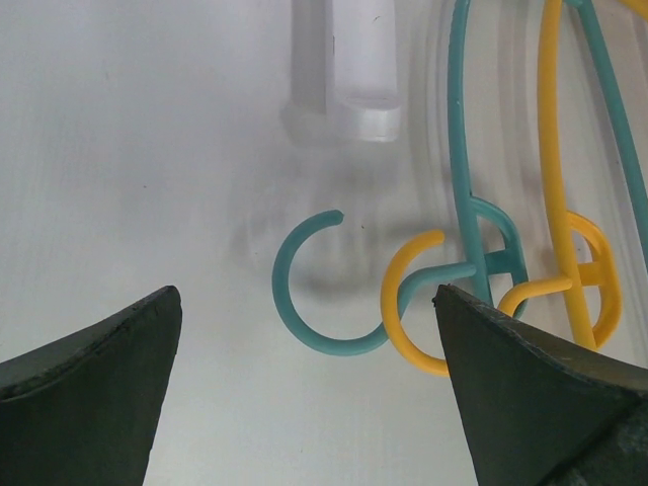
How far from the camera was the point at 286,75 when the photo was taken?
0.690 feet

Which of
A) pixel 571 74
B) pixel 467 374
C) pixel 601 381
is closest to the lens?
pixel 601 381

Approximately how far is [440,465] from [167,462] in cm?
12.2

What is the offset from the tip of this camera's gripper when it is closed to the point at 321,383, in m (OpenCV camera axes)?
(0.004, 0.045, 0.047)

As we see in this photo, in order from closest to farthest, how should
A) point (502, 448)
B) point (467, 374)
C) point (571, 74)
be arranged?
point (502, 448), point (467, 374), point (571, 74)

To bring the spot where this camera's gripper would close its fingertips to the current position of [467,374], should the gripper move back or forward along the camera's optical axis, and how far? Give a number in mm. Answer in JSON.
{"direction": "back", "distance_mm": 27}

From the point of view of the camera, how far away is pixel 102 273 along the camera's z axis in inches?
7.36

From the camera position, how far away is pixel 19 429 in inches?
2.60

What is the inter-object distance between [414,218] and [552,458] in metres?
0.142

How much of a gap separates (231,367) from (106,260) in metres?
0.072

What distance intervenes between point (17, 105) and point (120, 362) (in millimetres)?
155

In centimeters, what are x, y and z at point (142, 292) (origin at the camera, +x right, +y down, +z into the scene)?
(-8.0, 2.2, 18.9)

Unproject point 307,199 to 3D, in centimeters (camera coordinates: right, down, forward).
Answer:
(-0.8, -2.0, 20.5)

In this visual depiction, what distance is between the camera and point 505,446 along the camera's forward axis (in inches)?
3.85

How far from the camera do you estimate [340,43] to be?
0.196 meters

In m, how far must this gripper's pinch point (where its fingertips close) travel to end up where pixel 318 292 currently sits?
0.052

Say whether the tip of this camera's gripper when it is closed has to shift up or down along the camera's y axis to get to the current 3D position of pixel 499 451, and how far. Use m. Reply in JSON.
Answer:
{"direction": "down", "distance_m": 0.030}

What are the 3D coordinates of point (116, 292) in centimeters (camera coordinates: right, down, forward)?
(-9.1, 2.1, 18.7)

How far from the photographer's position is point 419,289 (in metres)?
0.208

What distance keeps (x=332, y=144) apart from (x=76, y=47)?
12.7 centimetres

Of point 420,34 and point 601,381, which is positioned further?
point 420,34

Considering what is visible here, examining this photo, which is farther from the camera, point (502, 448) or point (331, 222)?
point (331, 222)

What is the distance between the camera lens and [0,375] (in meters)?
0.076

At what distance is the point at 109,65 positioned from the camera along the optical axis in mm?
198

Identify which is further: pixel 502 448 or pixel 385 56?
pixel 385 56

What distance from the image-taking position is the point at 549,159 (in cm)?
21.1

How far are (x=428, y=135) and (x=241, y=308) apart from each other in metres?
0.124
